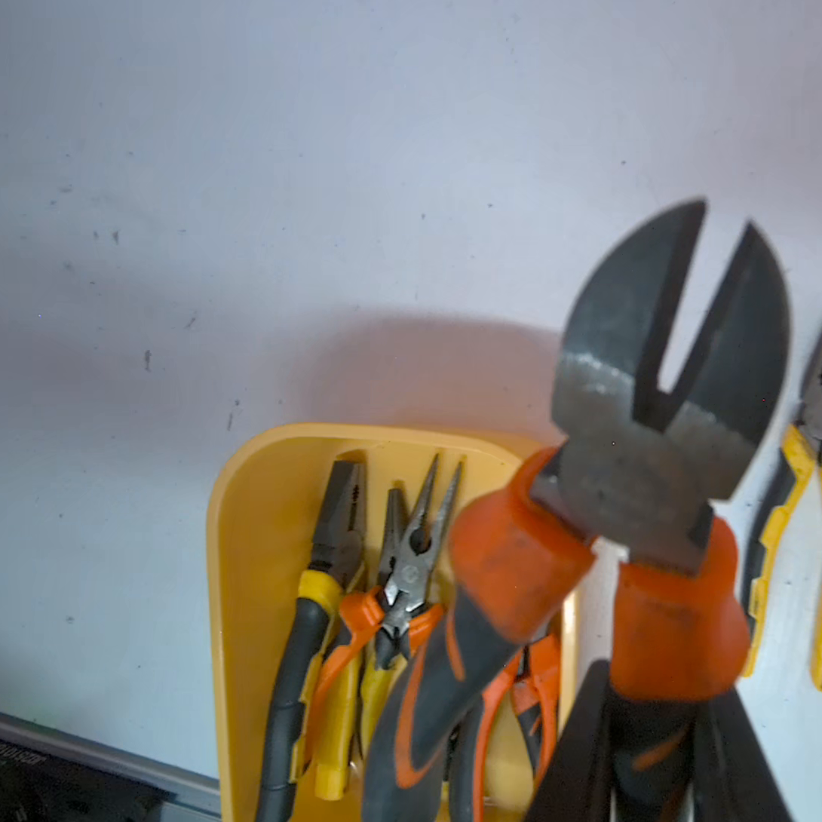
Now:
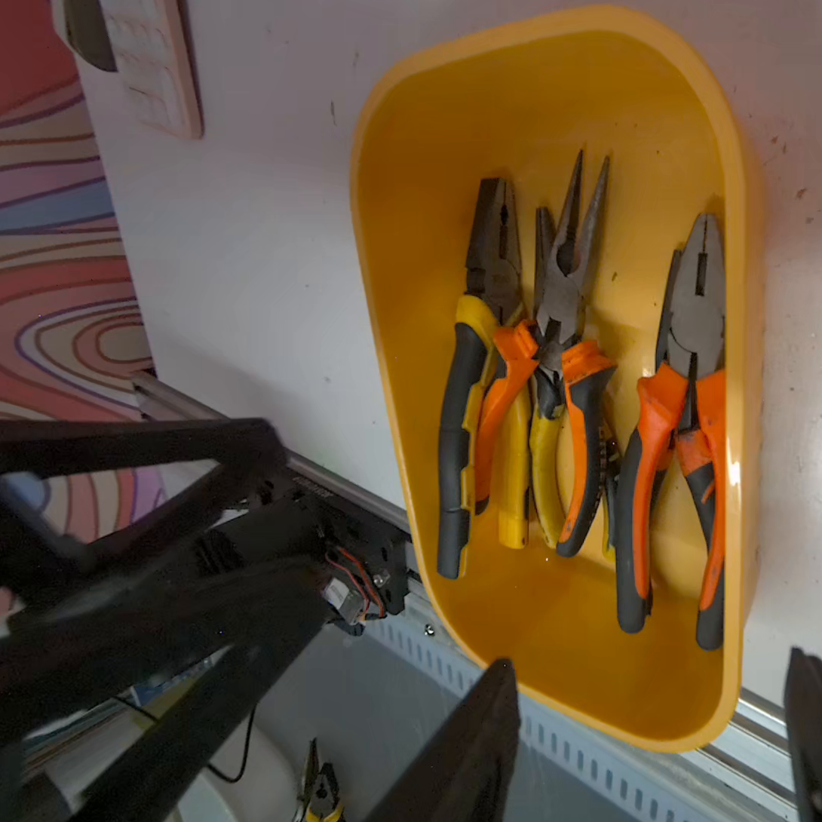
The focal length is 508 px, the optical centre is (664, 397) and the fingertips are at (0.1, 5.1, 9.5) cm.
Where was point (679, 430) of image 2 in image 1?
[514, 679]
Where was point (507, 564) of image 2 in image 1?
[324, 820]
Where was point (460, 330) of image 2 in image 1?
[302, 605]
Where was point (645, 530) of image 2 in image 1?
[483, 774]
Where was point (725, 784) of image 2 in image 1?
out of view
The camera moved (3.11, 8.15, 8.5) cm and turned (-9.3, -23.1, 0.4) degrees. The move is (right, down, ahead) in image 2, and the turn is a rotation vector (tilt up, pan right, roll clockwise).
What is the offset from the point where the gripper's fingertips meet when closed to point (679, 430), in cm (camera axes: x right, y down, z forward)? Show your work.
Match in image 1: (514, 679)
Lens distortion: small, but non-square pixels can throw off triangulation
Depth by eye ~ 21.4 cm
Right of the camera = (x - centre x) * depth / focal length = (679 - 664) * 21.4 / 508 = 0.6 cm
Down from the camera = (y - centre y) * depth / focal length = (430 - 397) * 21.4 / 508 = 1.4 cm
Offset = (right, down, depth) - fingertips = (0.6, 1.4, 21.4) - (0.1, 5.1, 9.5) = (0.5, -3.7, 11.9) cm
Between the fingers? no
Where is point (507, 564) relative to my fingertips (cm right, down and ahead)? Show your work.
Match in image 1: (324, 820)
Lens distortion: small, but non-square pixels can throw off triangulation
Depth by eye ~ 28.4 cm
Right of the camera ~ -8.8 cm
Down from the camera ~ 8.7 cm
Offset = (right, down, depth) - fingertips = (-8.8, 8.7, 28.4) - (0.1, 5.1, 9.5) = (-8.9, 3.6, 18.9) cm
Between the fingers? no
